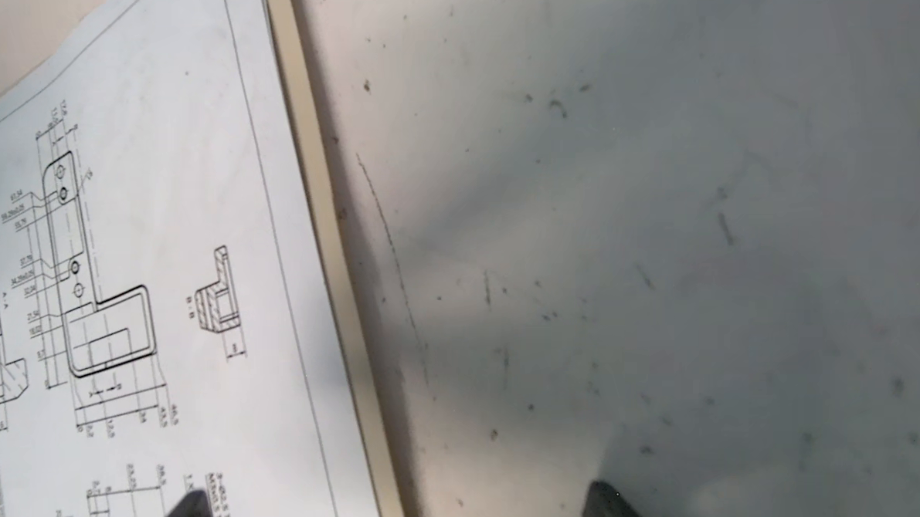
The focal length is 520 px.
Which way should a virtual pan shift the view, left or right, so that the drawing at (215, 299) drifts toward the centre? left
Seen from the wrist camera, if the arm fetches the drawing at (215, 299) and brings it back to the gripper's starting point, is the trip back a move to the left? no
